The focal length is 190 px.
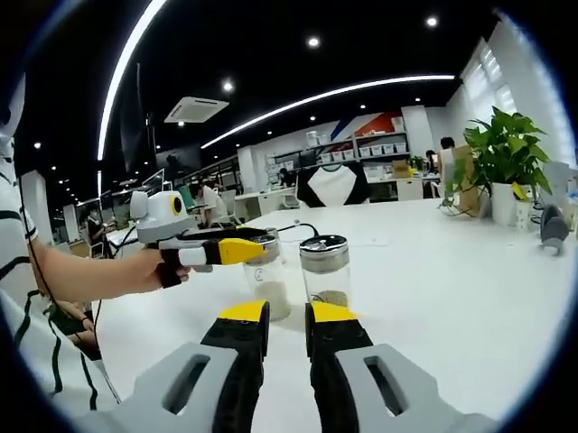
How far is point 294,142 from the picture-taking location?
5504 millimetres

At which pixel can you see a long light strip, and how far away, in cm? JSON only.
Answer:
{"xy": [335, 91], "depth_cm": 304.6}

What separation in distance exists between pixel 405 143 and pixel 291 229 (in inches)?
184.36

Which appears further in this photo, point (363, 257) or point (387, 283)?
point (363, 257)

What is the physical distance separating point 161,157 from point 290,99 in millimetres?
3227

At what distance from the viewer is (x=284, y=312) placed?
246 mm

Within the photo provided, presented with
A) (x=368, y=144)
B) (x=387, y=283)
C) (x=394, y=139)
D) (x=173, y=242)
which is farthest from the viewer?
(x=368, y=144)

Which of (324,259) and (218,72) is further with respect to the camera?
(218,72)

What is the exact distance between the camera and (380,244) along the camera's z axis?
44.2 cm

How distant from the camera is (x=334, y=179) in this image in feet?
3.966

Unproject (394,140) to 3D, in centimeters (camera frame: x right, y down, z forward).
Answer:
(278.7, -196.5, 409.1)

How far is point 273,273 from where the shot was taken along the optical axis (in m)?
0.234

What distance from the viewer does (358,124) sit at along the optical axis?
4.663 metres

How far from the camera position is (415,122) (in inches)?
143.26

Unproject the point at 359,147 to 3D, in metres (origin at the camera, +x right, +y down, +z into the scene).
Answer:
(1.952, -1.828, 4.585)

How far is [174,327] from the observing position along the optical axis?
24.3 cm

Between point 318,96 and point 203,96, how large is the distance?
2192mm

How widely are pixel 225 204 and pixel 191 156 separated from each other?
33.90 inches
